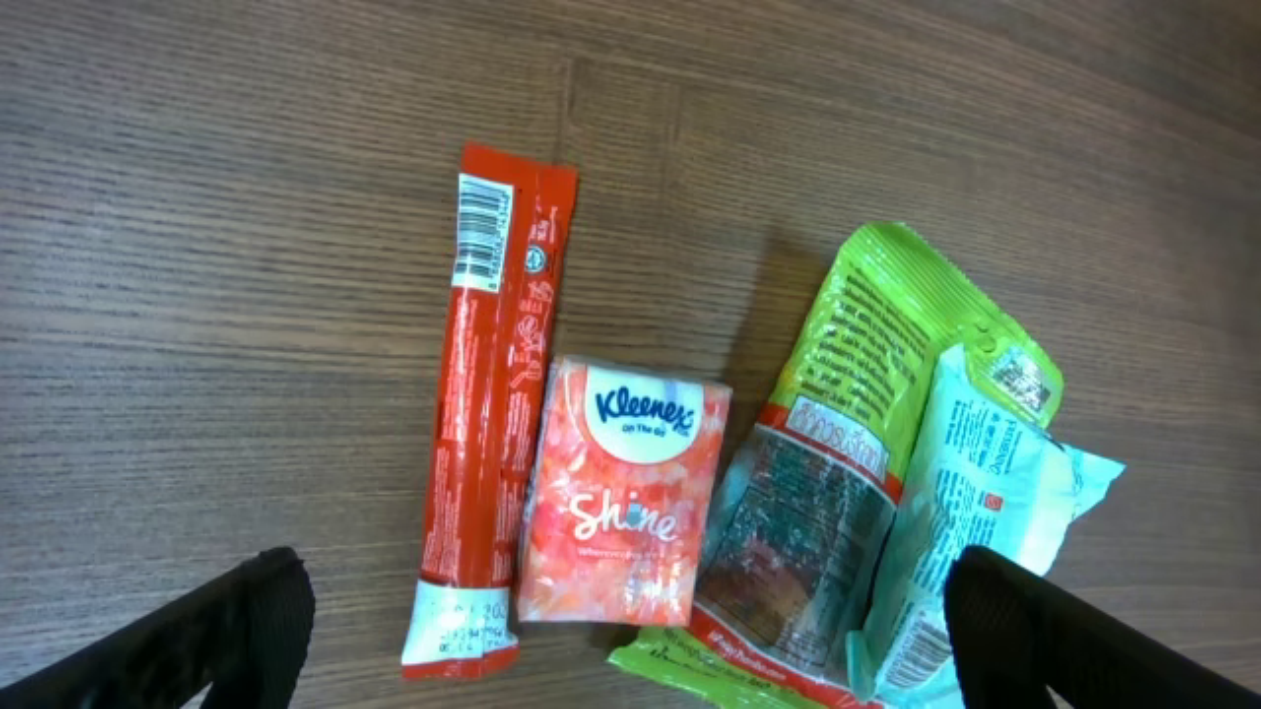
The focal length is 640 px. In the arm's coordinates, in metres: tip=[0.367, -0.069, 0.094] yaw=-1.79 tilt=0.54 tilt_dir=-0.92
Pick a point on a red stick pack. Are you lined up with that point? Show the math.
Red stick pack: pixel (515, 209)
Where the gripper would land: (511, 456)
Gap right in the picture ≈ 0.003 m
Gap up in the picture ≈ 0.071 m
Picture right, in the arm's axes = (cos(yaw), sin(yaw)) = (cos(-1.79), sin(-1.79)) = (-0.217, -0.976)
Picture up, in the arm's axes = (-sin(yaw), cos(yaw)) = (0.976, -0.217)
Move = gap right × picture right + gap up × picture up = 0.003 × (-0.217, -0.976) + 0.071 × (0.976, -0.217) = (0.069, -0.018) m
Target = tip + move = (0.367, -0.069) + (0.069, -0.018) = (0.436, -0.087) m
Distance to move = √(0.069² + (-0.018)²) = 0.071 m
Lined up (within 0.02 m)? 0.071 ≥ 0.02, so no
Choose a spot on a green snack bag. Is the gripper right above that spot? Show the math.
Green snack bag: pixel (808, 495)
Where the gripper would land: (511, 456)
Gap right in the picture ≈ 0.094 m
Gap up in the picture ≈ -0.017 m
Picture right, in the arm's axes = (cos(yaw), sin(yaw)) = (cos(-1.79), sin(-1.79)) = (-0.217, -0.976)
Picture up, in the arm's axes = (-sin(yaw), cos(yaw)) = (0.976, -0.217)
Move = gap right × picture right + gap up × picture up = 0.094 × (-0.217, -0.976) + (-0.017) × (0.976, -0.217) = (-0.037, -0.088) m
Target = tip + move = (0.367, -0.069) + (-0.037, -0.088) = (0.330, -0.157) m
Distance to move = √((-0.037)² + (-0.088)²) = 0.095 m
Lined up (within 0.02 m)? 0.095 ≥ 0.02, so no
